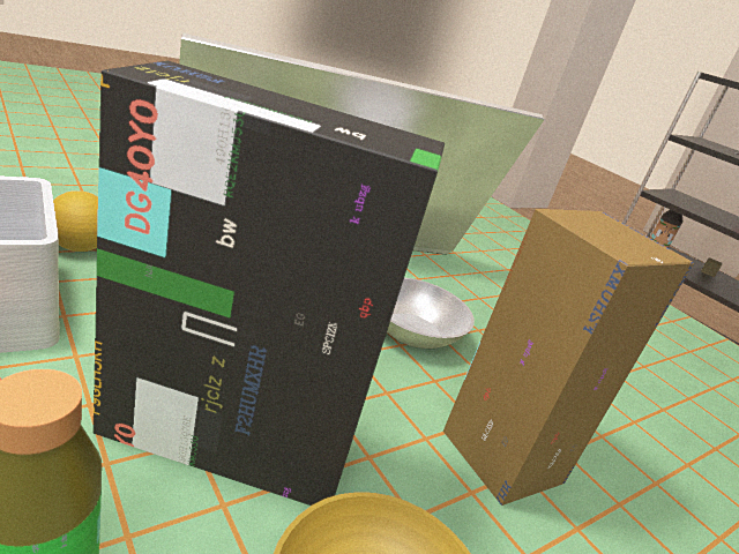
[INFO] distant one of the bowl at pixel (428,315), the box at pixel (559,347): The bowl
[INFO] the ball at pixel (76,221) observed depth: 49.1 centimetres
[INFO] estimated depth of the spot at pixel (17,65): 101.8 centimetres
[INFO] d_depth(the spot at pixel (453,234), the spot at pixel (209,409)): 38.7 centimetres
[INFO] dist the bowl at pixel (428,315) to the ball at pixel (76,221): 34.3 centimetres
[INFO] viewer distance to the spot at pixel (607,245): 31.3 centimetres
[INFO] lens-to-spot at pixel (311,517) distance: 30.5 centimetres
